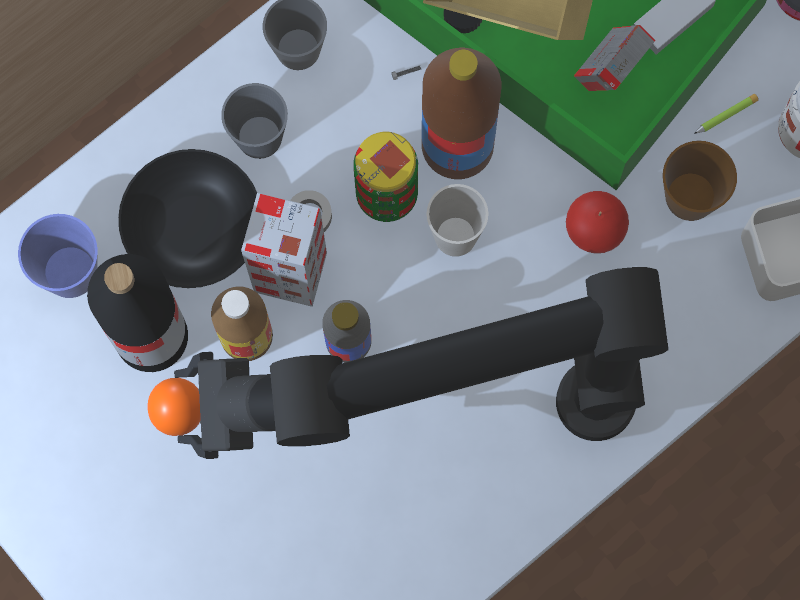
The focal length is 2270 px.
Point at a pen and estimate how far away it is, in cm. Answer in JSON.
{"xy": [727, 113], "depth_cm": 274.8}
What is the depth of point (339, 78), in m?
2.771
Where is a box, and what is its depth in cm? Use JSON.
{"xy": [672, 19], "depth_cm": 275.8}
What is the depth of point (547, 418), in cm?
267.9
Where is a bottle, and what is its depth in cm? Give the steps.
Pixel: (460, 112)
Opposite edges: (422, 112), (497, 114)
Size in the image = √((497 − 422)² + (114 − 112)²) = 75 px
Physical size ≈ 8.5 cm
Distance from the camera = focal length × physical size ÷ size in the image = 2270 × 8.5 ÷ 75 = 257.3 cm
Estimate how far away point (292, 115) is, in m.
2.761
